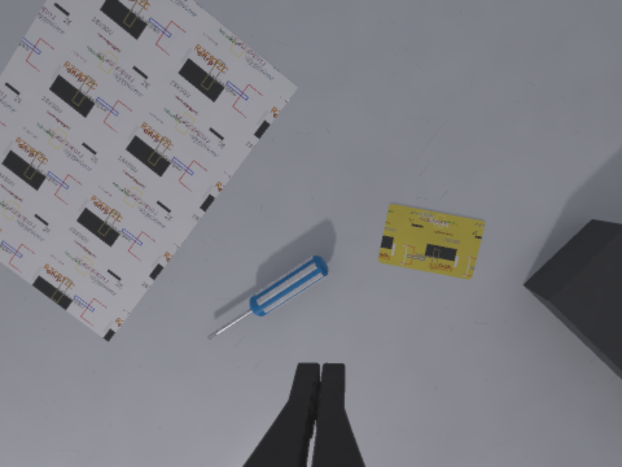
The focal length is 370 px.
Operator: How far is the card at <430, 241> away from the screwdriver at <283, 289>?
[A] 13.6 cm
[B] 28.4 cm
[C] 6.5 cm
[D] 59.3 cm
Robot: A
Operator: How far is the spot at <516, 274> away from the spot at <12, 417>?
[A] 50.8 cm
[B] 27.7 cm
[C] 93.4 cm
Robot: A
Operator: How far is the spot at <420, 205> away from the spot at <315, 91>?
[A] 13.3 cm
[B] 6.7 cm
Robot: A
Operator: How far is the spot at <537, 433> away from the spot at <57, 125>?
[A] 132.9 cm
[B] 52.2 cm
[C] 83.3 cm
[D] 32.7 cm
Robot: B
Operator: Depth of the screwdriver at <283, 289> from the viewer?
[A] 16.5 cm
[B] 32.5 cm
[C] 8.4 cm
Robot: B
Operator: I'd like the distance from the camera to the card at <430, 241>.
[A] 20.8 cm
[B] 32.3 cm
Robot: B
Operator: What distance separates the spot at <537, 433> from the camera?
[A] 141.9 cm
[B] 16.3 cm
[C] 69.0 cm
[D] 33.5 cm
Robot: D
Operator: The spot at <315, 91> — depth?
[A] 60.6 cm
[B] 31.9 cm
Robot: B
